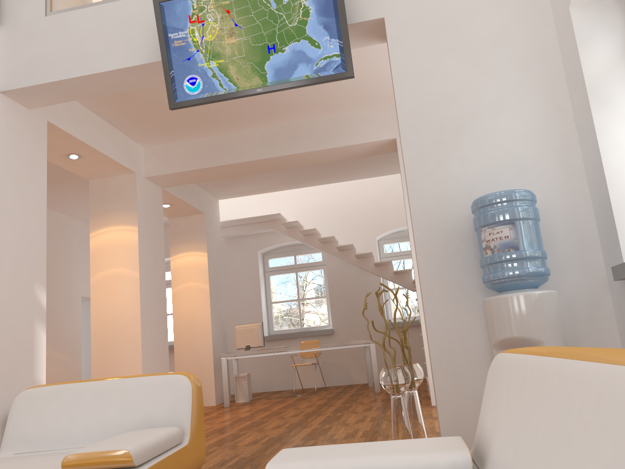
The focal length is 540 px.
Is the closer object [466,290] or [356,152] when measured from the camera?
[466,290]

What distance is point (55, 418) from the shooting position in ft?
8.38

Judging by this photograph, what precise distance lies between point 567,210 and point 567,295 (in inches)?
21.2

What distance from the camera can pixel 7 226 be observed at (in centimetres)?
432

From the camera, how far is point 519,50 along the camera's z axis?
3684 millimetres

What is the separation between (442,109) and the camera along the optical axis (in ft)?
12.2

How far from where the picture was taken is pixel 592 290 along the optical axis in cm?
332

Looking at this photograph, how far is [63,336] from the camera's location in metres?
8.99

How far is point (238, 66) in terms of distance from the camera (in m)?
3.93

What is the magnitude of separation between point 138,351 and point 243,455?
106 inches

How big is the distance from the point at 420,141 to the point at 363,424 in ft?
8.62

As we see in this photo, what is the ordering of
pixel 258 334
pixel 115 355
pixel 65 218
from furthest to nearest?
pixel 65 218 → pixel 258 334 → pixel 115 355

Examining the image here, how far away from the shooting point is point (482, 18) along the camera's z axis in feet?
12.4

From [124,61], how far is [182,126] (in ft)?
6.90

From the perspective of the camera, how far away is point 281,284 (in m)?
12.4

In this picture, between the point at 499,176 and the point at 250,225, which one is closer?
the point at 499,176

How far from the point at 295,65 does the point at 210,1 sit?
784 mm

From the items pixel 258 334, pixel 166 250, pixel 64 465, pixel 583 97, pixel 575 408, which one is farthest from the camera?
pixel 166 250

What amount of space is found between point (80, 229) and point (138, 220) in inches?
158

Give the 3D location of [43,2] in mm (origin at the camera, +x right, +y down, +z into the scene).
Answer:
(-2246, -1935, 4511)

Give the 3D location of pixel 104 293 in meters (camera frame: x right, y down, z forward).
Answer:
(-2.46, 0.69, 6.38)

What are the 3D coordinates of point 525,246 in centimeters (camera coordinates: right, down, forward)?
(119, 7, 303)

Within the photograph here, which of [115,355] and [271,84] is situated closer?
[271,84]
